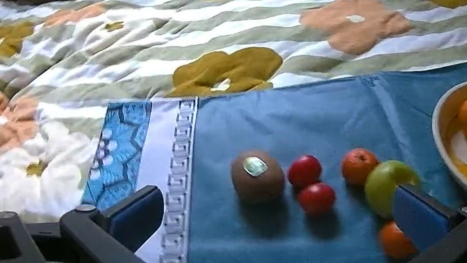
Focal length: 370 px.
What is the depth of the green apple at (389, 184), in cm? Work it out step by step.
Real size ≈ 5.0 cm
Opposite edges: (370, 208), (406, 164)
Apparent size = √((406 - 370)² + (208 - 164)²) = 57 px
Depth = focal length × real size / apparent size = 370 × 5.0 / 57 = 32.5 cm
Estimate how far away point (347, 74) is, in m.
0.816
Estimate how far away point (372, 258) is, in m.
0.298
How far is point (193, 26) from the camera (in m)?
1.029
